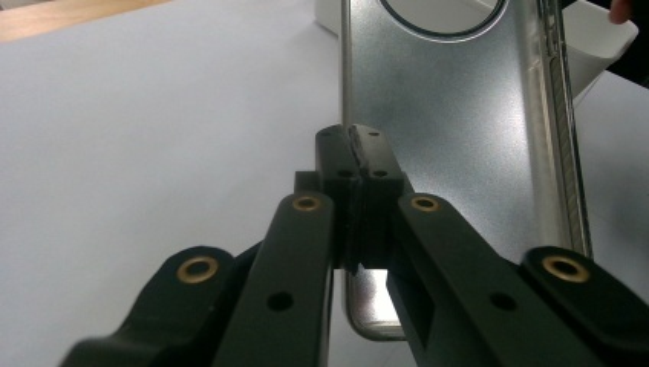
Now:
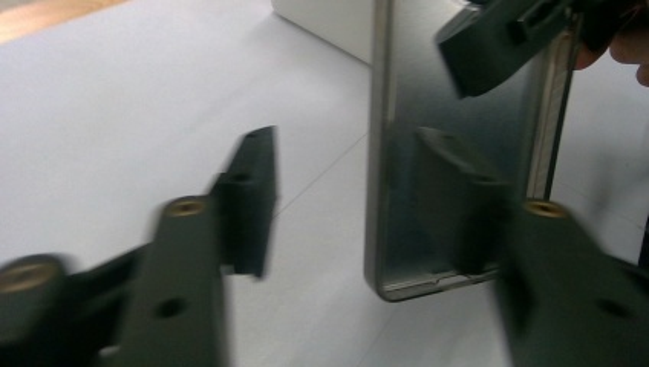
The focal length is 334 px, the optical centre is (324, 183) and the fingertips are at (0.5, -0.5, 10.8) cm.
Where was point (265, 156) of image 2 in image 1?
[352, 136]
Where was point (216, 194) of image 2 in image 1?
[324, 171]
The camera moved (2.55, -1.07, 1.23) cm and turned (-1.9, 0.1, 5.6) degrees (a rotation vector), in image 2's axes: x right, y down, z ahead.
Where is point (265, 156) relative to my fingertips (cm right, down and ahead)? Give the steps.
In image 1: (352, 136)
Lens distortion: small
With the camera's turn undone = (352, 136) rotated by (1.9, -0.1, -5.6) degrees = (346, 122)
Disparity in x = 346 - 265 = 81 px
Pixels from centre = 346 - 324 = 22 px
Depth = (focal length * move right - pixels from centre * move ahead) / disparity = (334 * 2.55 - 22 * 1.23) / 81 = (851.7 - 27.06) / 81 = 824.64 / 81 = 10.2 cm
Right of the camera = (x - centre x) * depth / focal length = (265 - 324) * 10.2 / 334 = -1.8 cm
Down from the camera = (y - centre y) * depth / focal length = (156 - 183) * 10.2 / 334 = -0.8 cm
From the fingertips = (right, down, depth) - fingertips = (-1.8, -0.8, 10.2) - (0.5, -0.5, 10.8) = (-2.3, -0.3, -0.6) cm
Is that point where the fingertips would close? maybe
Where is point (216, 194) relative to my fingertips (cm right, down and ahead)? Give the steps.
In image 1: (324, 171)
Lens distortion: small
With the camera's turn undone = (324, 171) rotated by (1.9, -0.1, -5.6) degrees = (322, 160)
Disparity in x = 322 - 216 = 106 px
Pixels from centre = 322 - 324 = -2 px
Depth = (focal length * move right - pixels from centre * move ahead) / disparity = (334 * 2.55 - (-2) * 1.23) / 106 = (851.7 - (-2.46)) / 106 = 854.16 / 106 = 8.1 cm
Right of the camera = (x - centre x) * depth / focal length = (216 - 324) * 8.1 / 334 = -2.6 cm
Down from the camera = (y - centre y) * depth / focal length = (194 - 183) * 8.1 / 334 = 0.3 cm
From the fingertips = (right, down, depth) - fingertips = (-2.6, 0.3, 8.1) - (0.5, -0.5, 10.8) = (-3.1, 0.8, -2.7) cm
Is that point where the fingertips would close? maybe
